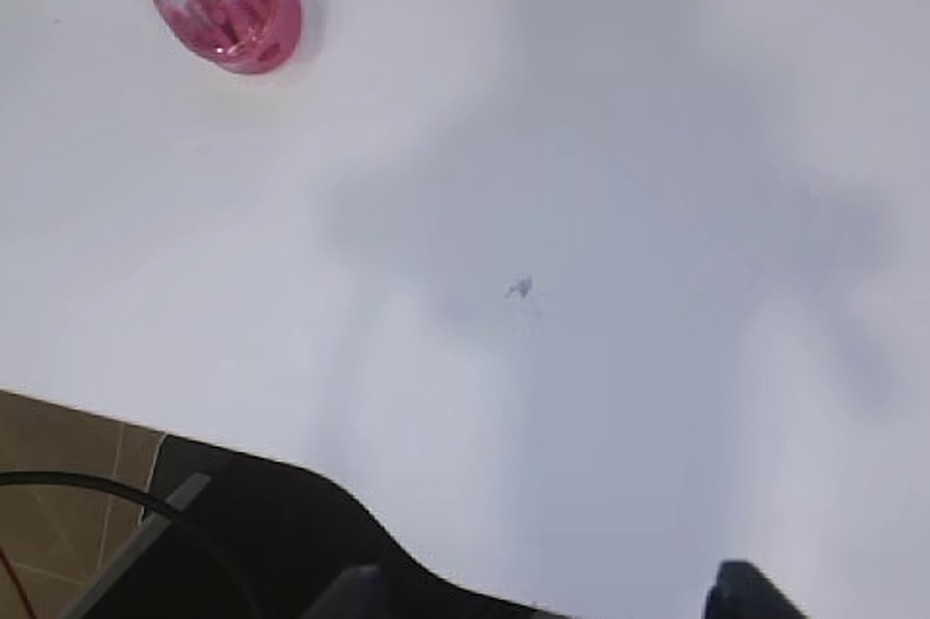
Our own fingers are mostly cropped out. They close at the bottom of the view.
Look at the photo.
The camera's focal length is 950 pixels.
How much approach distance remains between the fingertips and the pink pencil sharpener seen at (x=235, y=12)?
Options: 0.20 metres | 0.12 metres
0.20 metres
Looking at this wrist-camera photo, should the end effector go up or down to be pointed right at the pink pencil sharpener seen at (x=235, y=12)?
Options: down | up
up
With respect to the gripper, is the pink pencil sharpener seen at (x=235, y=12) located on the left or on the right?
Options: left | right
left
